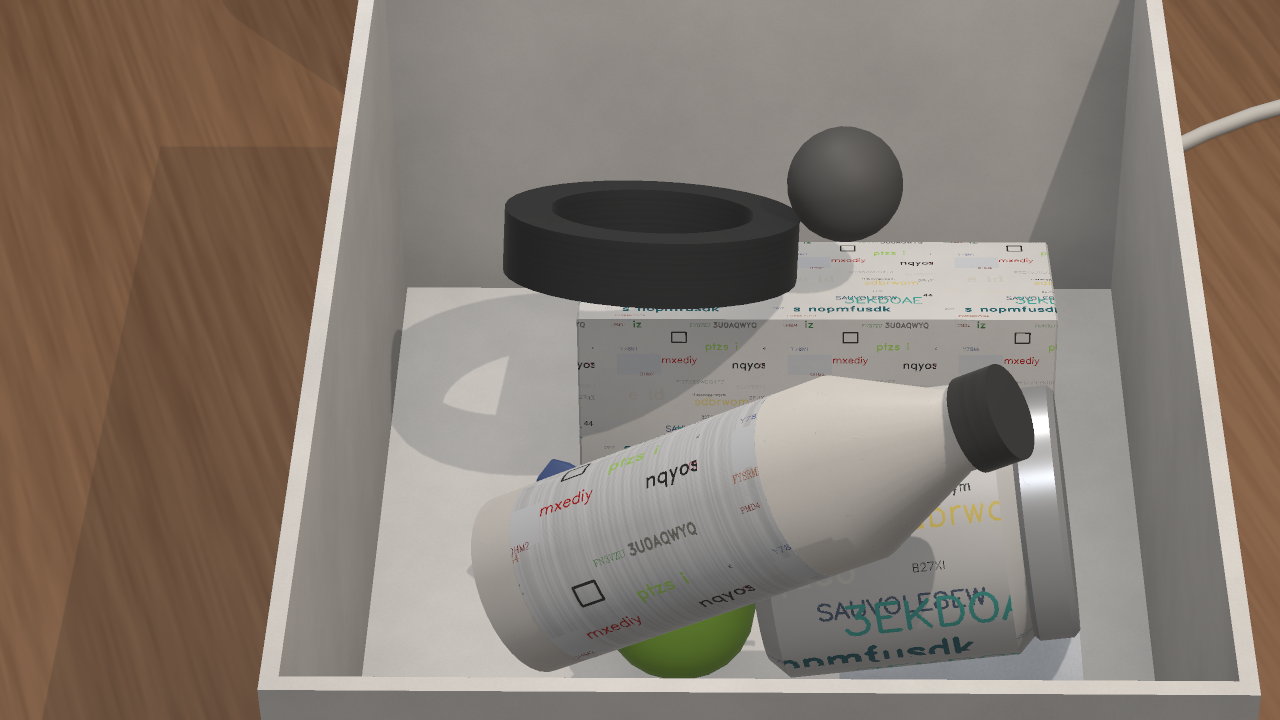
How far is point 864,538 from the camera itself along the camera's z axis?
1.100 meters

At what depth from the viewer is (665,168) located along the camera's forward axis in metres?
1.468

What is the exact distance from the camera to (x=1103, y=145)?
57.26 inches

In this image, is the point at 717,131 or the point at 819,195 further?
the point at 717,131

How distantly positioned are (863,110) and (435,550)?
0.244 metres

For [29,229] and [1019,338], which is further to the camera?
[29,229]

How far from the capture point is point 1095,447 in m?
1.428

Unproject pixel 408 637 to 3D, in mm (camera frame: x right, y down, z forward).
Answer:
(-85, 102, 1356)

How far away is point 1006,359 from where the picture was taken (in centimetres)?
137.6

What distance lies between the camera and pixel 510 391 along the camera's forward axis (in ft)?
4.791

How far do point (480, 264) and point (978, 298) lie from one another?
227 millimetres

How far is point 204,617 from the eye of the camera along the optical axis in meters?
1.370

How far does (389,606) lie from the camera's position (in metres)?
1.368

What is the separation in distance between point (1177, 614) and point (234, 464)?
38.7 cm

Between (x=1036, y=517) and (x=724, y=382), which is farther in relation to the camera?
(x=724, y=382)

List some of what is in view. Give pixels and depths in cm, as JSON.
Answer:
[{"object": "ball", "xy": [845, 184], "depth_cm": 133.8}]

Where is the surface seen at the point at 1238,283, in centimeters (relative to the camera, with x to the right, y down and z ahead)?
(24.6, -3.1, 150.8)

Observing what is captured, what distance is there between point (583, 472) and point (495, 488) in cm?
27.3
